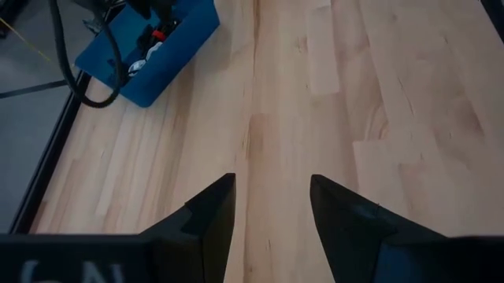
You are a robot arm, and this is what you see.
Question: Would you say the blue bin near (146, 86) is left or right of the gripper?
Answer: left

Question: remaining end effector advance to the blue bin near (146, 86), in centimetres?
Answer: 36 centimetres

